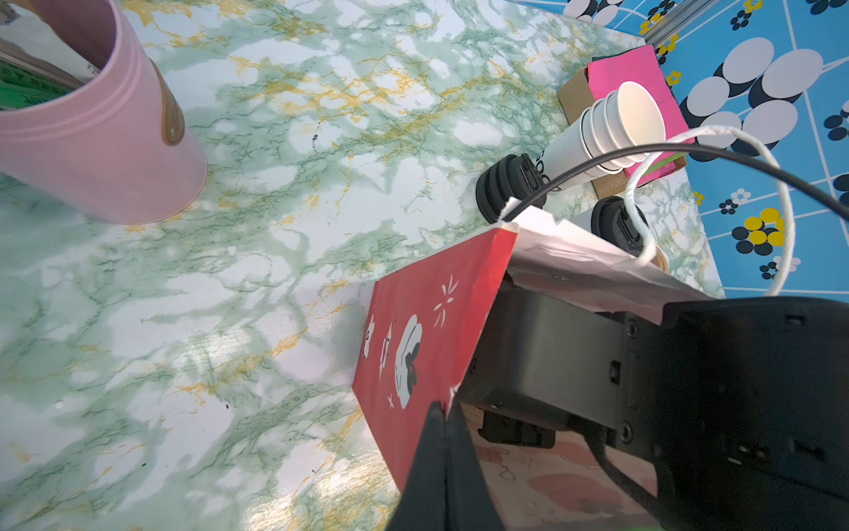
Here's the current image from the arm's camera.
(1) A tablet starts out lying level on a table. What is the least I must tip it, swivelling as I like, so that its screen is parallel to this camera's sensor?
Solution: 23 deg.
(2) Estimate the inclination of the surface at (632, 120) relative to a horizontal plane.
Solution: 1 deg.
